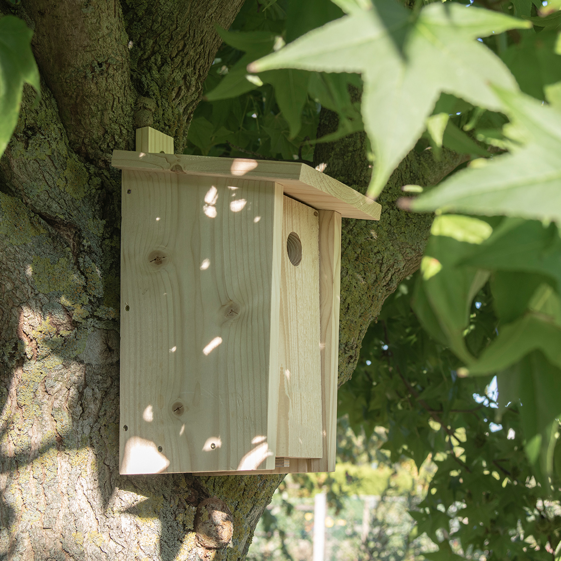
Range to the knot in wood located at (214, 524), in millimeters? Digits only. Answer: 870
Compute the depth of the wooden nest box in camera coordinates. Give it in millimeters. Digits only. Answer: 859
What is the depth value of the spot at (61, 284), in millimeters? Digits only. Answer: 844
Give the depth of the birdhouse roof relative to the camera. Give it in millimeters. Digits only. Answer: 856
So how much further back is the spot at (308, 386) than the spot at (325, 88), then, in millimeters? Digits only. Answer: 295
